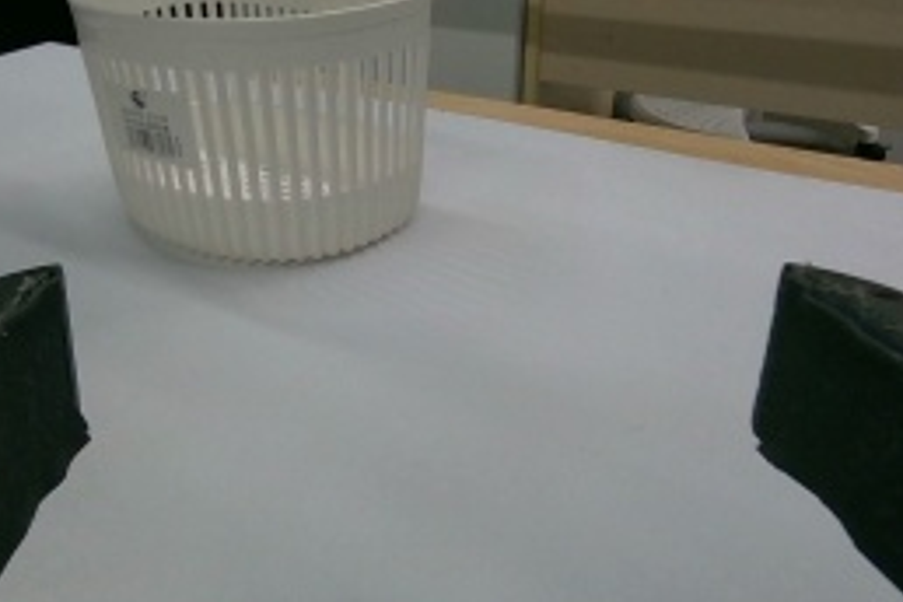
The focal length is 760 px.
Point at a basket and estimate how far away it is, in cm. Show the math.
Position in the image: (257, 127)
Edges: (98, 101), (430, 16)
Apparent size = sqrt((430 - 98)^2 + (101 - 16)^2) = 343 px
True size: about 13.6 cm
Depth = focal length * true size / apparent size = 760 * 13.6 / 343 = 30.1 cm
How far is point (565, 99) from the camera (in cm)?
159.3
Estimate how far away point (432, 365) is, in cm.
25.1
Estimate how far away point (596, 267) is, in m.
0.302
